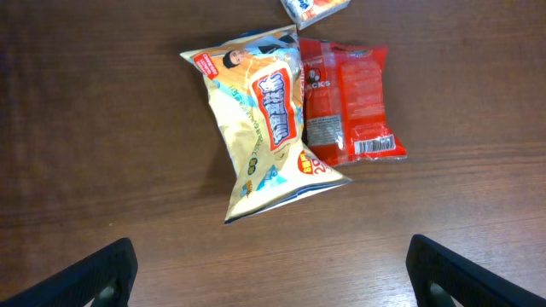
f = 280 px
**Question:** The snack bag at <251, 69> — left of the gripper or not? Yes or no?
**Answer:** Yes.

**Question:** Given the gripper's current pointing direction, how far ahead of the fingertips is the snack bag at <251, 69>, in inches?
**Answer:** About 8.8 in.

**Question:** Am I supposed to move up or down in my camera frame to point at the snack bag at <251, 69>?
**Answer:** Up.

